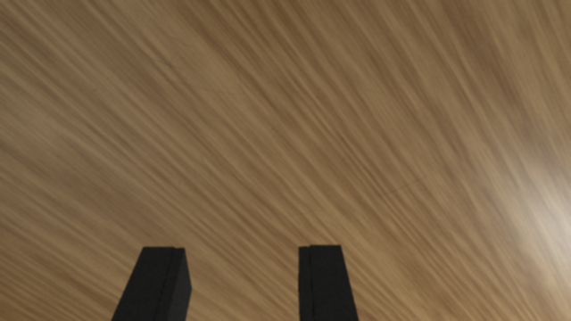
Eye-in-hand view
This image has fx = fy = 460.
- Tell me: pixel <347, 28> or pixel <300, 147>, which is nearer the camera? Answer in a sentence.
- That would be pixel <347, 28>.
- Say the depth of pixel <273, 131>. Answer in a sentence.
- I'd say 0.185 m.
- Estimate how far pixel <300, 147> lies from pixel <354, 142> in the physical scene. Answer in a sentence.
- I get 0.023 m.
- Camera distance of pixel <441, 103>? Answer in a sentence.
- The camera is 0.179 m from pixel <441, 103>.
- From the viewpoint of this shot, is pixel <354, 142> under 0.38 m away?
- Yes
